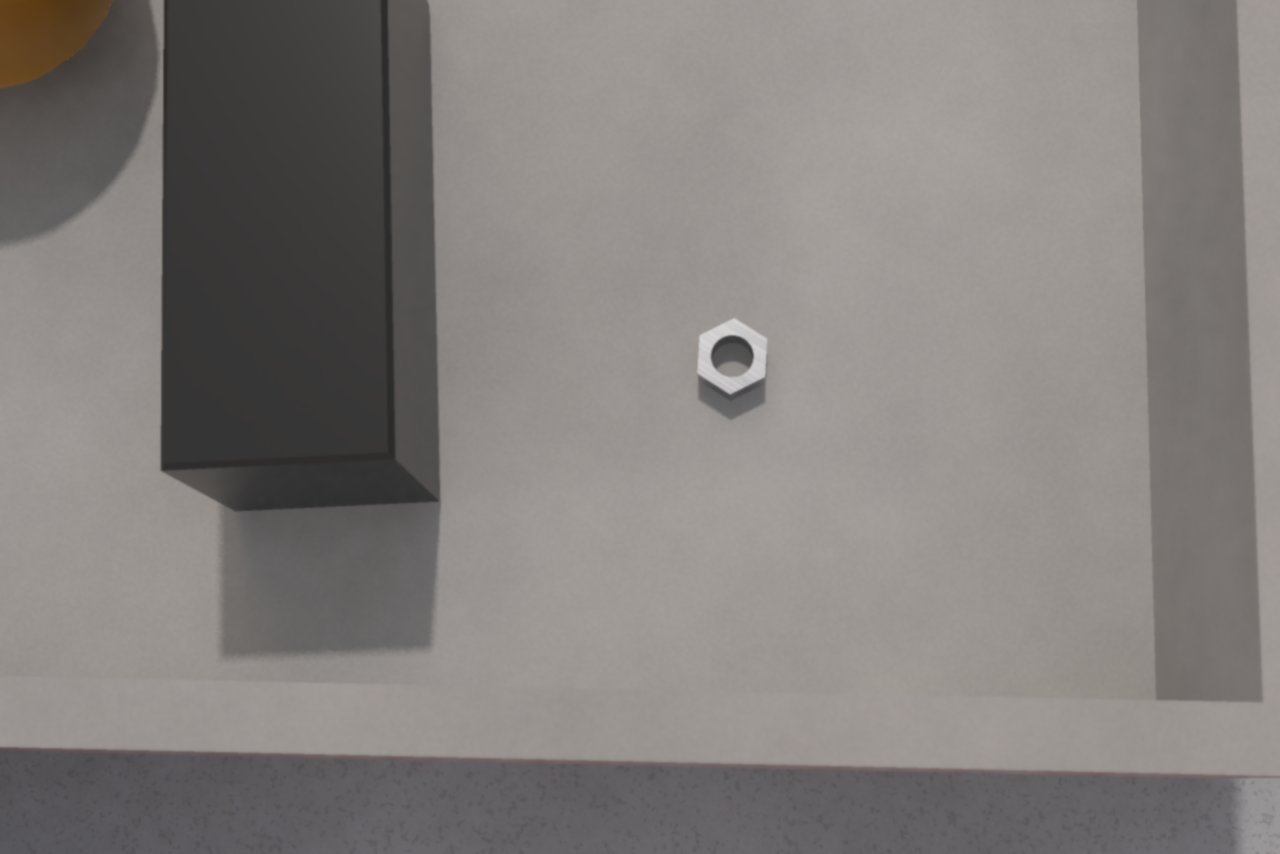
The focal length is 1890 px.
Please report the distance between the lens and the spot at (x=382, y=396). (Unit: centimetres) Depth: 31.6 centimeters.
Work out whether the spot at (x=1224, y=523) or the nut at (x=724, y=337) is the more distant one. I think the nut at (x=724, y=337).
please estimate depth for the spot at (x=922, y=550)
(Unit: centimetres) I'd say 35.7 centimeters.
Looking at this photo, what's the depth of the spot at (x=698, y=344), in centimetres? That's 36.6 centimeters.
The spot at (x=888, y=518) farther than the spot at (x=562, y=696) by, in centimetres? My estimate is 7.5 centimeters.
